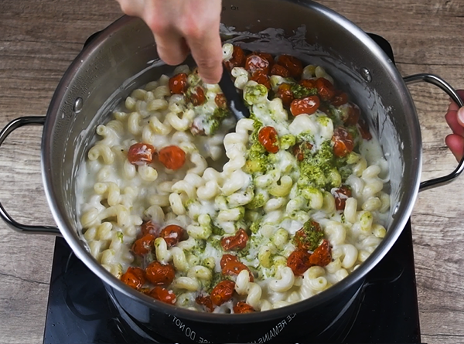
Question: real length of the roasted cherry tomato seen at (236, 268)? A rough figure will do. Reply in plain English.
Answer: About 28 millimeters.

